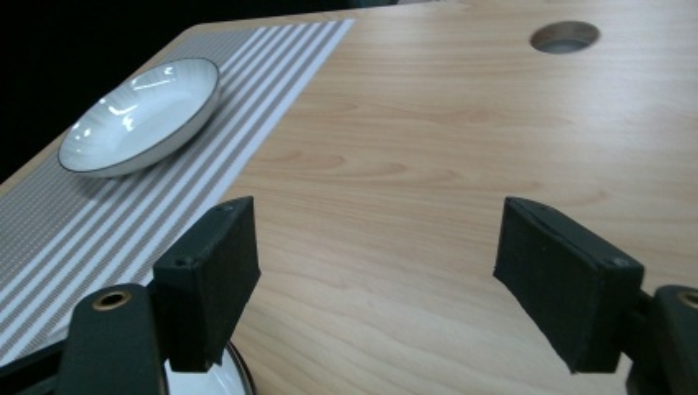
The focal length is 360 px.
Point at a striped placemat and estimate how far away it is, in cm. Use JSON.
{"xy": [88, 227], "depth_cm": 31.6}
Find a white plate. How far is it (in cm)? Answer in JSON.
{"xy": [152, 114], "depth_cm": 41.7}
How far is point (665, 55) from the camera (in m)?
0.248
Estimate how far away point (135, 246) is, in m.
0.281
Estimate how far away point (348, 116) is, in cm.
30.9
